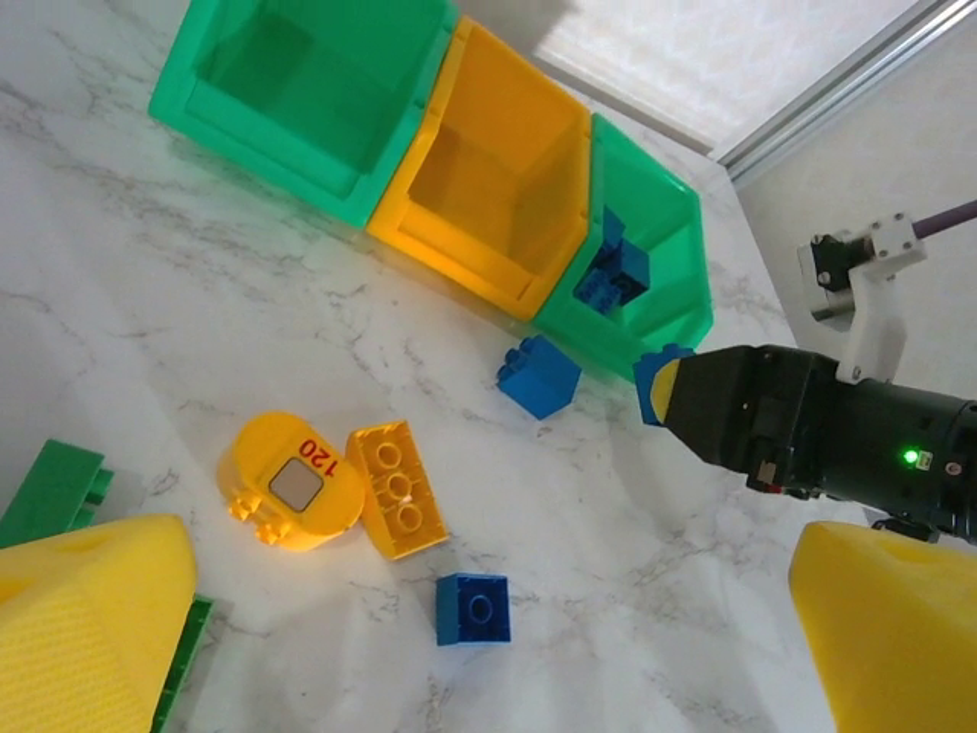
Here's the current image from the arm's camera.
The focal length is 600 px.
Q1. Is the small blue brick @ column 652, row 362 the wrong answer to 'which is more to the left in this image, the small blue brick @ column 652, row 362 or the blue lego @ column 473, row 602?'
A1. yes

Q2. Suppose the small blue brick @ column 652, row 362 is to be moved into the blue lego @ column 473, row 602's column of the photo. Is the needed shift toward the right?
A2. no

